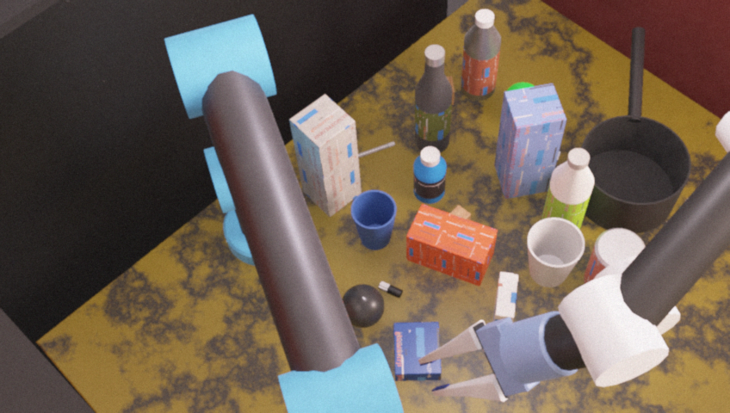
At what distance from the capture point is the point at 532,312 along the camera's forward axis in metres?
1.417

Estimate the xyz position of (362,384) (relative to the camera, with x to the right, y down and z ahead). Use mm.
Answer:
(-2, 174, 897)

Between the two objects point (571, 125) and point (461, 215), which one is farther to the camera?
point (571, 125)

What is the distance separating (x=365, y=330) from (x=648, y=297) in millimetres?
542

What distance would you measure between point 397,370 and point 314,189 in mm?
331

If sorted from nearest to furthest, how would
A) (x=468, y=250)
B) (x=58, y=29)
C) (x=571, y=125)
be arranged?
(x=58, y=29) → (x=468, y=250) → (x=571, y=125)

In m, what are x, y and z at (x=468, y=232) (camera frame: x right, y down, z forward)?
(0.159, 0.040, 1.406)

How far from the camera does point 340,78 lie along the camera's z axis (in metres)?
1.888

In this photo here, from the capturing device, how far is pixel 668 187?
1.518m

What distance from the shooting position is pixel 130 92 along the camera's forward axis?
57.18 inches

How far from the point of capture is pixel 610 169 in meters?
1.542

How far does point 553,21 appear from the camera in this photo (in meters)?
1.722

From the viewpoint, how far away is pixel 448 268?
143.6 centimetres

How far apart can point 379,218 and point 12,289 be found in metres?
0.630

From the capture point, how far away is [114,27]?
1.339m

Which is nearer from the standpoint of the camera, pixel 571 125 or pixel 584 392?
pixel 584 392

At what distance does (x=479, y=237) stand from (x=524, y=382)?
1.167ft
